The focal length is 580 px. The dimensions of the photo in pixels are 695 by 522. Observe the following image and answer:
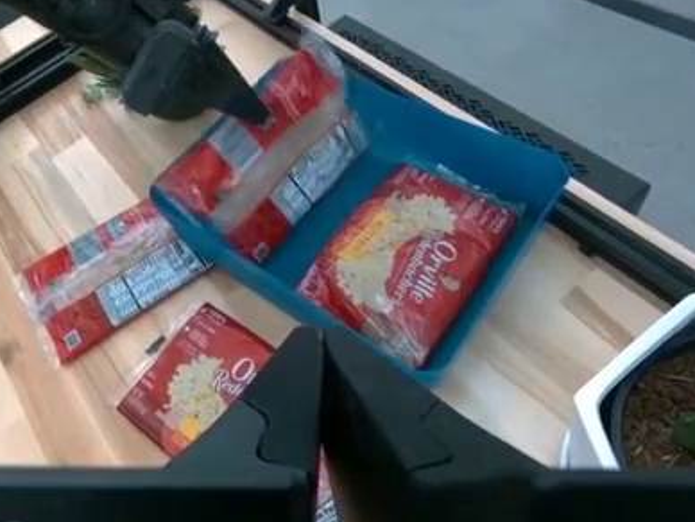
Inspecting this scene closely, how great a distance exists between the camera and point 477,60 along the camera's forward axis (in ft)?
6.050

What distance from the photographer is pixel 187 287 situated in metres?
0.468

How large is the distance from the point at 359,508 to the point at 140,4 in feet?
1.274

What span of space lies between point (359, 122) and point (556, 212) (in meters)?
0.177

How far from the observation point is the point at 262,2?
2.184 feet

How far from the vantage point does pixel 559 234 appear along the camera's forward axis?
464 mm

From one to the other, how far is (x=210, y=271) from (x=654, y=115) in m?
1.544

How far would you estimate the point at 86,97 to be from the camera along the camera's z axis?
62.1cm

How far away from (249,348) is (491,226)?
194mm

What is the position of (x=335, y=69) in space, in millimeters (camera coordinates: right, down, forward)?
(-12, -165, 499)

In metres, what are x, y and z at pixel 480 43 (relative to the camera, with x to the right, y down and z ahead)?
(0.409, -0.681, 1.884)

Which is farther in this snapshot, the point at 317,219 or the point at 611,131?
the point at 611,131

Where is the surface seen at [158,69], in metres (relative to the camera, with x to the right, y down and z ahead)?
(-0.121, -0.122, 0.354)

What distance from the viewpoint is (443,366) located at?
36.9 centimetres

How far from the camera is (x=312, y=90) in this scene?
19.00 inches

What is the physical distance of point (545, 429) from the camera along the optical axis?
0.385 metres

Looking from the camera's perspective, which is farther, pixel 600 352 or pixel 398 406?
pixel 600 352

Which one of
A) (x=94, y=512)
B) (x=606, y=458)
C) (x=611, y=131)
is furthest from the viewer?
(x=611, y=131)

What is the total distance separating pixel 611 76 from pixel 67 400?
1.752 meters

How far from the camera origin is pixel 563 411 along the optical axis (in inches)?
15.38

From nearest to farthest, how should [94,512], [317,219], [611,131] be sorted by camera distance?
[94,512], [317,219], [611,131]

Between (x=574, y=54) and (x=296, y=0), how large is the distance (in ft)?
4.586
